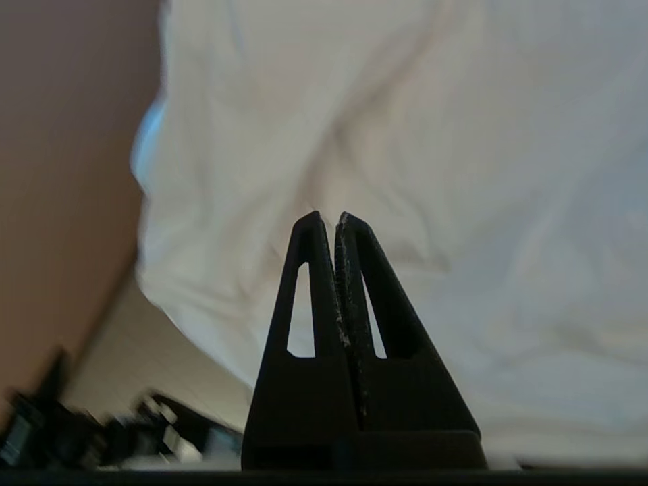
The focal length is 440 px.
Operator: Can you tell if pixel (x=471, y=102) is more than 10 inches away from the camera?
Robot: yes
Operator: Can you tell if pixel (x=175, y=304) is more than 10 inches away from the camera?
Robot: yes
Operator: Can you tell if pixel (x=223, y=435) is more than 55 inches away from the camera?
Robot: no
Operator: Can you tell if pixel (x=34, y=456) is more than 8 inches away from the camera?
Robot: yes
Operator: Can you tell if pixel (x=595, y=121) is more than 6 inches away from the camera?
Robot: yes
